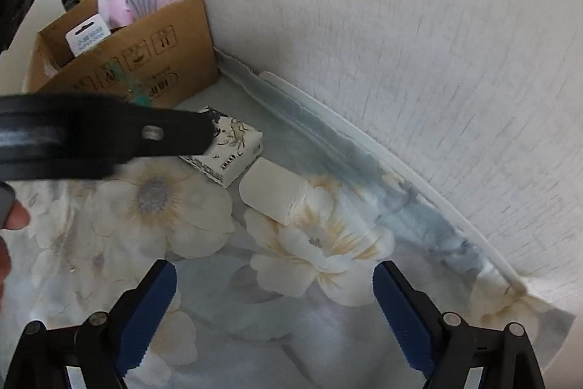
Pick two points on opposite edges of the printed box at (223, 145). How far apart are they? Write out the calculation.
True span ~ 6.3 cm
Endpoints: (208, 178), (237, 119)
Span in pixels = sqrt((237 - 208)**2 + (178 - 119)**2) = 66 px
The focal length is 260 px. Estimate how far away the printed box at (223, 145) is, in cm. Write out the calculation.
Depth = focal length * true span / span in pixels = 260 * 6.3 / 66 = 24.8 cm
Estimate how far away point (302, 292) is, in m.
0.199
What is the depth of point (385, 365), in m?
0.162
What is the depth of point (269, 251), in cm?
21.7
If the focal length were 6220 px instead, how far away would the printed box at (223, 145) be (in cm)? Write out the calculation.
Depth = focal length * true span / span in pixels = 6220 * 6.3 / 66 = 593.7 cm
